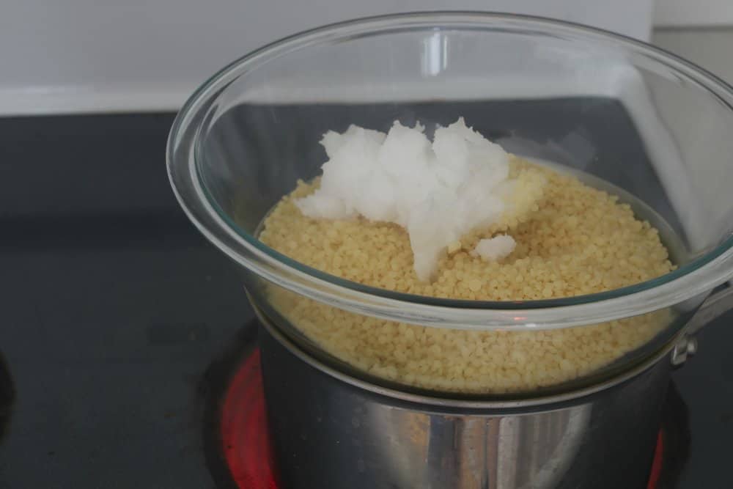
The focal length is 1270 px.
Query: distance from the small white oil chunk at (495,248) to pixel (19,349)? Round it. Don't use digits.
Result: Twenty-seven centimetres
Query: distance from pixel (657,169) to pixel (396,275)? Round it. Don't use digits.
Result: Seventeen centimetres
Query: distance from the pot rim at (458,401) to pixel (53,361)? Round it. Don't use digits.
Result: Twenty-five centimetres
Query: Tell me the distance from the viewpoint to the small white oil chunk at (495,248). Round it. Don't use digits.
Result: Fifty-three centimetres
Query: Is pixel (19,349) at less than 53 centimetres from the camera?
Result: Nope
